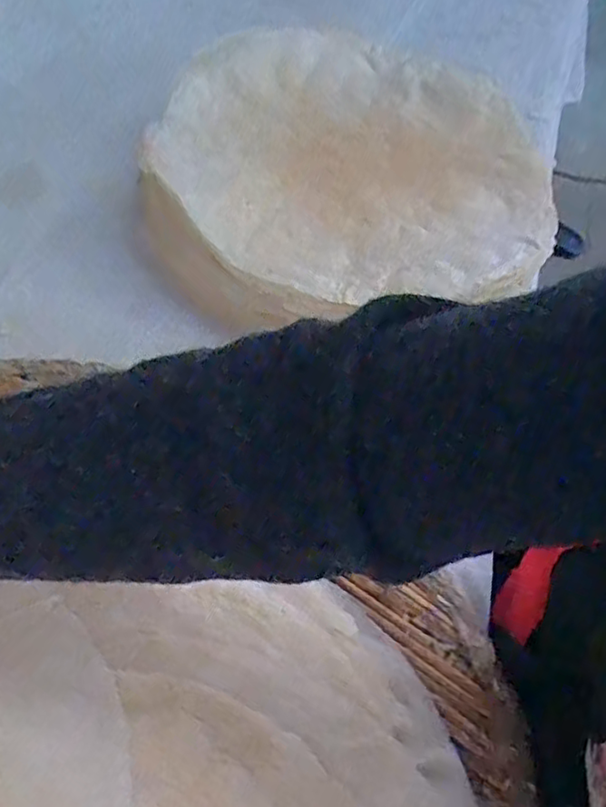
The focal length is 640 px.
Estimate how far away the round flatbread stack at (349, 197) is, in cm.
63.1
